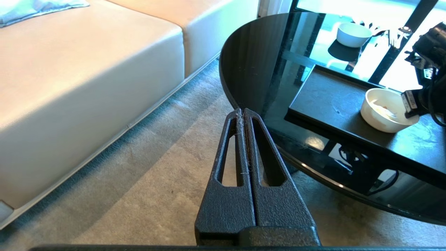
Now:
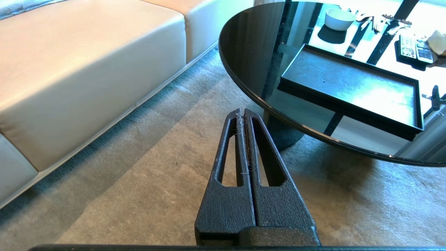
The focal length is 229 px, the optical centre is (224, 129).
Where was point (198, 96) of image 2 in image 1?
[197, 112]
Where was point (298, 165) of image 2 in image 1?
[305, 193]
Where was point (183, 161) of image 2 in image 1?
[179, 189]
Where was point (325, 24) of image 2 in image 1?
[337, 40]
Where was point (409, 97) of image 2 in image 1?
[438, 131]
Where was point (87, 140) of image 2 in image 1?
[73, 169]
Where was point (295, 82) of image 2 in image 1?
[306, 115]
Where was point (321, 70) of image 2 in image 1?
[335, 99]
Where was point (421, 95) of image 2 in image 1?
out of view
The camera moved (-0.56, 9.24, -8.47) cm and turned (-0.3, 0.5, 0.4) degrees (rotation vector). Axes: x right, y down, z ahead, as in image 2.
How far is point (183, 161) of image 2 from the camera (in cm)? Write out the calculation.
Match in image 1: (179, 189)
Lens distortion: small
Without the rotation = (179, 189) rotated by (0.3, -0.5, -0.4) degrees = (177, 188)
Disparity in y = 188 − 161 = 27 px
Pixels from centre = 188 − 129 = 59 px
Depth = (focal length × move down − pixels from centre × move ahead) ÷ disparity = (229 × 9.24 − 59 × (-8.47)) ÷ 27 = (2115.96 − (-499.73)) ÷ 27 = 2615.69 ÷ 27 = 96.9 cm
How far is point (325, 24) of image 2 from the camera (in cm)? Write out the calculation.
Match in image 1: (337, 40)
Lens distortion: small
Without the rotation = (337, 40) rotated by (0.3, -0.5, -0.4) degrees = (334, 38)
Disparity in y = 38 − 24 = 14 px
Pixels from centre = 38 − 129 = -91 px
Depth = (focal length × move down − pixels from centre × move ahead) ÷ disparity = (229 × 9.24 − (-91) × (-8.47)) ÷ 14 = (2115.96 − 770.77) ÷ 14 = 1345.19 ÷ 14 = 96.1 cm
